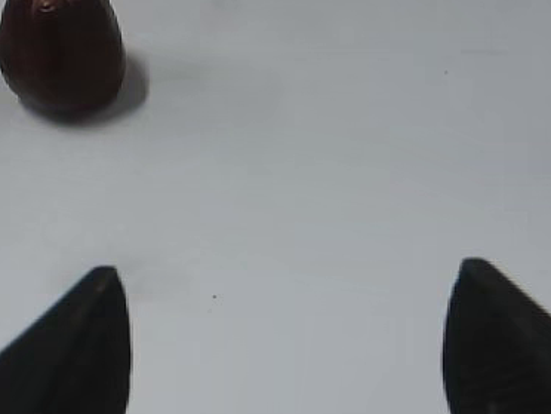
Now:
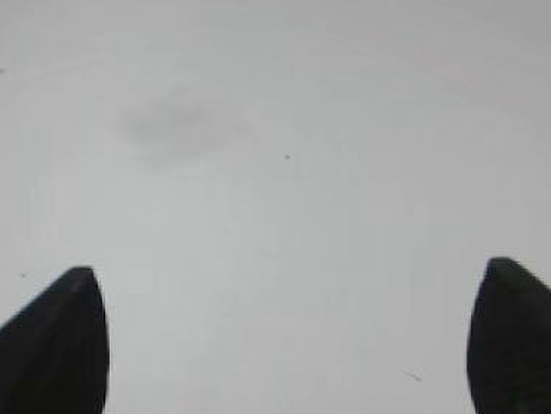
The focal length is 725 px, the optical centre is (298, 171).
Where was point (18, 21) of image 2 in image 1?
out of view
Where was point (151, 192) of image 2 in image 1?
hidden
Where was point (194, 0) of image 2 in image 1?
[120, 176]
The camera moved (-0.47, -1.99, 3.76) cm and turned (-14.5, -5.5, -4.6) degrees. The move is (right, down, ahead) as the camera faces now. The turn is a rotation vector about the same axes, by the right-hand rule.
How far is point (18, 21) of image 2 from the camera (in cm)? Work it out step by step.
Same point in image 1: out of view, so can't triangulate
Depth ≈ 34.0 cm
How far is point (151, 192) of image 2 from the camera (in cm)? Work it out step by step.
Same point in image 1: hidden, so can't triangulate
Depth ≈ 29.8 cm
